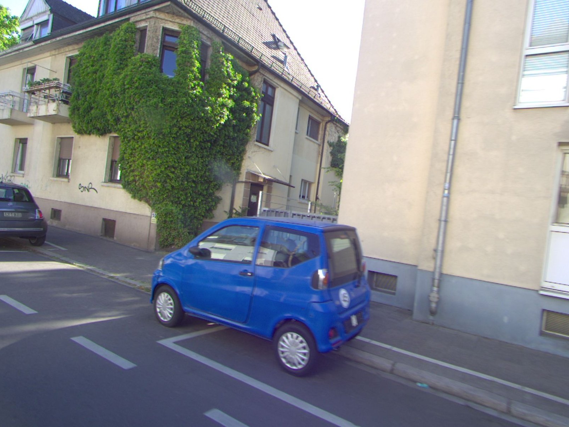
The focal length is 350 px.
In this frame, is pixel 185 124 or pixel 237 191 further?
pixel 237 191

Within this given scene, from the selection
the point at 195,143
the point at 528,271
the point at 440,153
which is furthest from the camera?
the point at 195,143

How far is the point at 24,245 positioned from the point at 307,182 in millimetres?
11804

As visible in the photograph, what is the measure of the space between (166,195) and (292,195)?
7.10 metres

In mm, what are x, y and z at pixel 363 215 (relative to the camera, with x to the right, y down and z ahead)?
(1692, 43, 7373)

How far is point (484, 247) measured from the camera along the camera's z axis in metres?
5.50

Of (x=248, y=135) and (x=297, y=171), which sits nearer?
(x=248, y=135)

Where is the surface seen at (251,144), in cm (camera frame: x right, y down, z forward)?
(-123, -250, 1346)

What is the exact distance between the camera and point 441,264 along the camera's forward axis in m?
5.70

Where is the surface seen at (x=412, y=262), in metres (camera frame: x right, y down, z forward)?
(2.53, 0.92, 6.72)

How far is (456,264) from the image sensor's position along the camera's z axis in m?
5.71

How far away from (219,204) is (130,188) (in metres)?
2.96

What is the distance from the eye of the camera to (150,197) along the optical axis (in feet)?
35.0

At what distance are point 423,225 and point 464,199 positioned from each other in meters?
0.81

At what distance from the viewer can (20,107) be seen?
15214mm

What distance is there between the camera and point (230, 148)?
12.6 metres

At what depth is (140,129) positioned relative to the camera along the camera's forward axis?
1036cm

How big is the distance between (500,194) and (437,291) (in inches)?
70.8

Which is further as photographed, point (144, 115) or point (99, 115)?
point (99, 115)

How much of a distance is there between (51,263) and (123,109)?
15.3 ft

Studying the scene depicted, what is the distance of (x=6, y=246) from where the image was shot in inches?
372

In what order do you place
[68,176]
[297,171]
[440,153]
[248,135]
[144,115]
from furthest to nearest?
[297,171] > [68,176] > [248,135] > [144,115] > [440,153]

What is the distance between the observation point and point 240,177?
13348 mm
